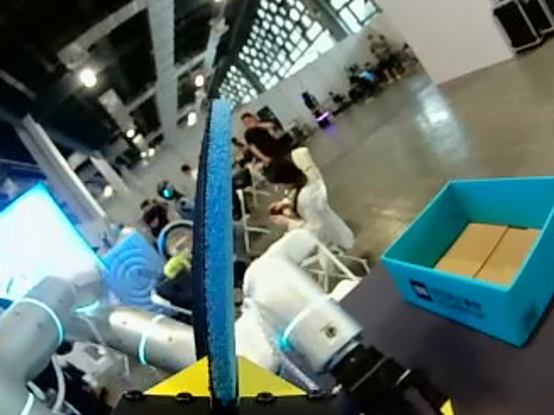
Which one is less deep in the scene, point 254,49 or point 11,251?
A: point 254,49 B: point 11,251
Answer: B
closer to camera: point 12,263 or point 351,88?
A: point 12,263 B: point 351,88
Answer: A
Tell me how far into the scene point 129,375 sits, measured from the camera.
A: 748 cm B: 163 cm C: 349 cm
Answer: C
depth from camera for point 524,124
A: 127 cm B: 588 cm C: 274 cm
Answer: C
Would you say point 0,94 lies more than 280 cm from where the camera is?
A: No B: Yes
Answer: B
